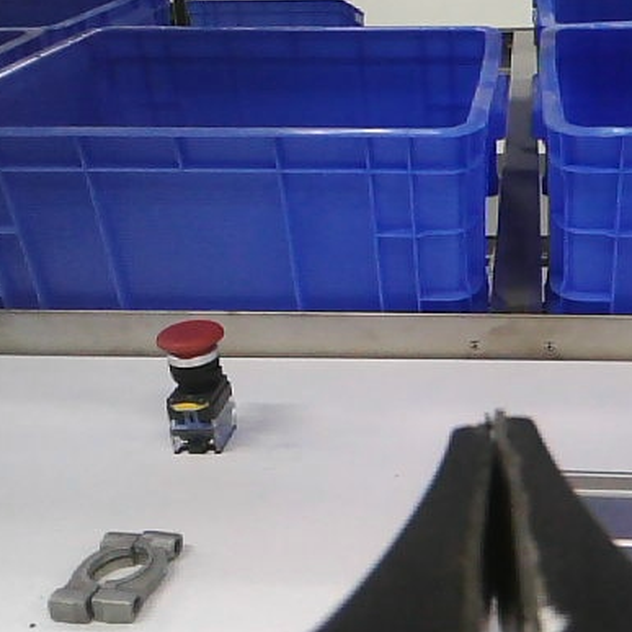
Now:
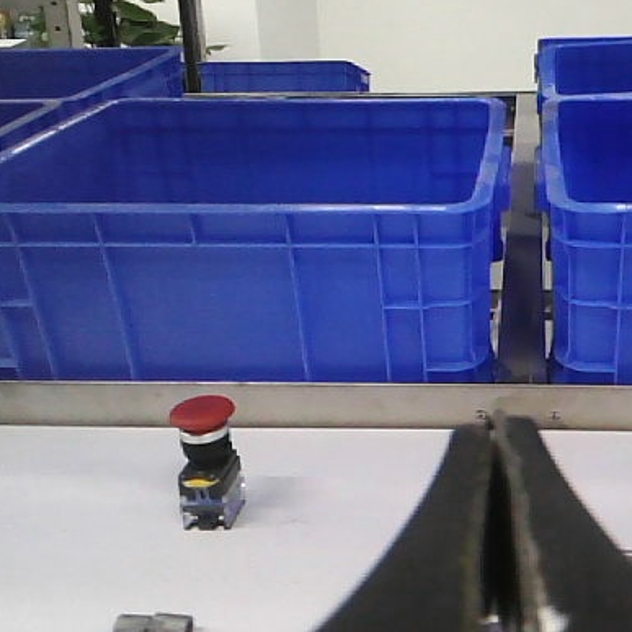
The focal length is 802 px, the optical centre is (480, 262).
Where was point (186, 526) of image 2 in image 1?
[176, 450]
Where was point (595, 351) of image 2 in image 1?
[591, 280]
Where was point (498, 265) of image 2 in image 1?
[494, 200]
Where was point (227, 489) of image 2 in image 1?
[217, 413]
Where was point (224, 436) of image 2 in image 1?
[213, 360]
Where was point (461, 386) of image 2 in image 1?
[455, 316]
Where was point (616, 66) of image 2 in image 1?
out of view
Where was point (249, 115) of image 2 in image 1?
[236, 42]
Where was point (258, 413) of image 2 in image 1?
[250, 343]
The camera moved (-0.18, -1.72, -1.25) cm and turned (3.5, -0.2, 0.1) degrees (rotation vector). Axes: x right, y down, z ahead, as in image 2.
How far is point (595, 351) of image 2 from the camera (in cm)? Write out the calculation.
Same point in image 1: (591, 280)
Lens distortion: small
Corrected for the turn = (591, 280) rotated by (-3.5, 0.2, -0.1) degrees = (594, 329)
Parallax in y = 329 - 351 = -22 px
Pixels from centre = 329 - 262 = 67 px
Depth = (focal length * move down - pixels from centre * move ahead) / parallax = (802 * (-1.72) - 67 * (-1.25)) / (-22) = (-1379.44 - (-83.75)) / (-22) = -1295.69 / (-22) = 58.9 cm
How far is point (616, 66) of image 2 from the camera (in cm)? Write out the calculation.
Same point in image 1: out of view, so can't triangulate
Depth by eye ≈ 110.2 cm
